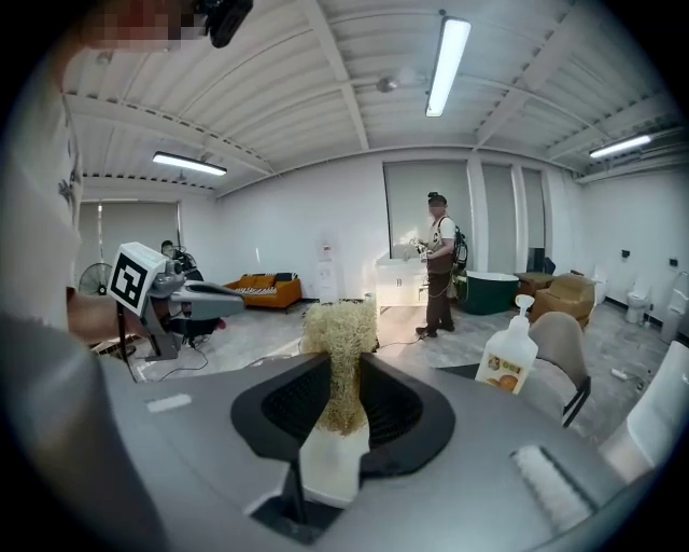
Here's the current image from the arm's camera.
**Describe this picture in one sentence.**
A wide, rounded view of a white-walled room shows a fuzzy tan scrubber in front of the gripper, a white pump bottle to the right, and a person standing near sofas and chairs in the background.

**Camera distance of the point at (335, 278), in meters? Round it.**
The point at (335, 278) is at a depth of 2.8m.

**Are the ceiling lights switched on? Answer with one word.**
Yes

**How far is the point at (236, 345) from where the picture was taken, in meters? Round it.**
The distance from the camera to the point at (236, 345) is 1.9m.

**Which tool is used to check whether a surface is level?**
A spirit level

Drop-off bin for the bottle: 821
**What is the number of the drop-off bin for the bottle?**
Bin 821

